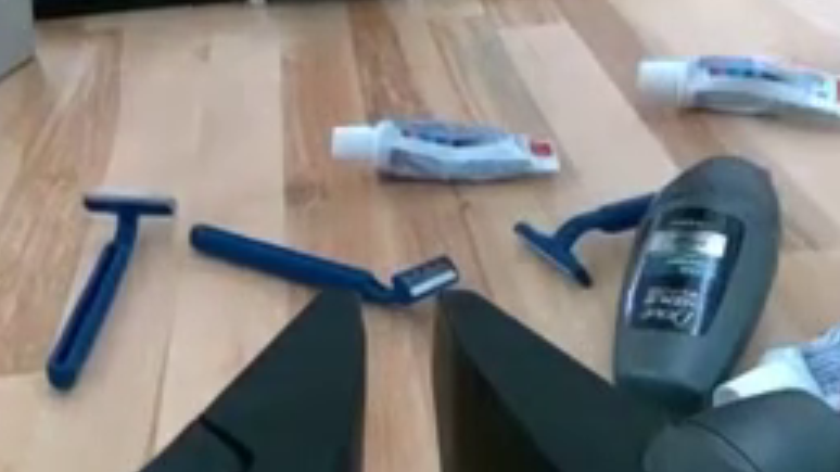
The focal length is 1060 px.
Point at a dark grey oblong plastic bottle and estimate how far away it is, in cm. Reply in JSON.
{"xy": [704, 258], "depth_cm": 33.6}
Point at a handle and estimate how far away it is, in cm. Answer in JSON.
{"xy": [226, 245], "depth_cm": 43.6}
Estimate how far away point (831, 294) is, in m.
0.38
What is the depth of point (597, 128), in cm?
51.4
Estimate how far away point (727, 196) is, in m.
0.36
